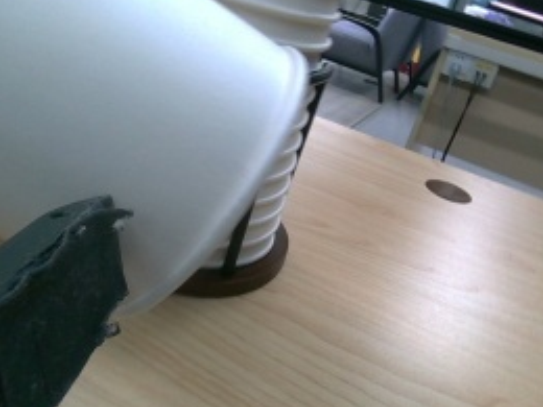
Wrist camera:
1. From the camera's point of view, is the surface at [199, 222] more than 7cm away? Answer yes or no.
Yes
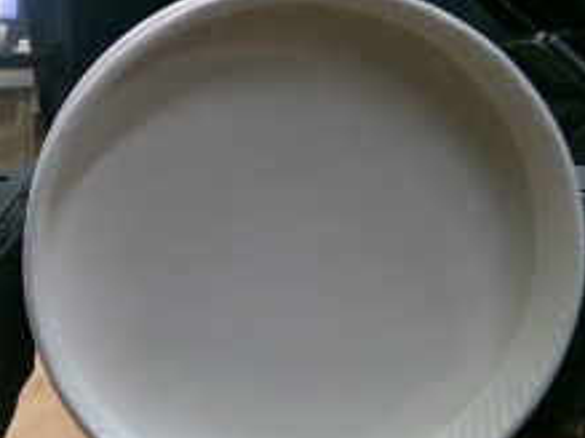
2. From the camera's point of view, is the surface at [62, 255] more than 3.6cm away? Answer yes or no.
Yes
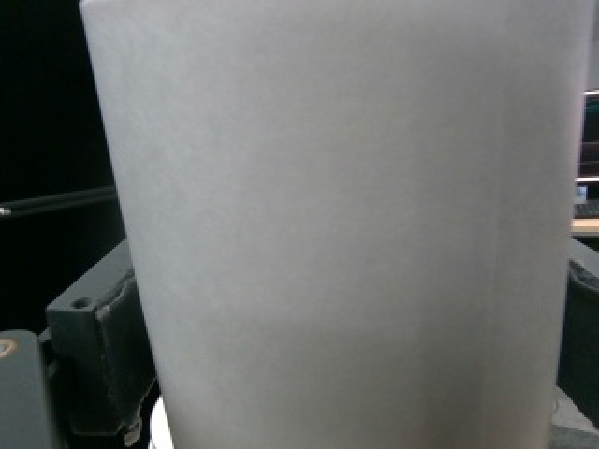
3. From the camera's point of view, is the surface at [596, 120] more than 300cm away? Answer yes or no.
No
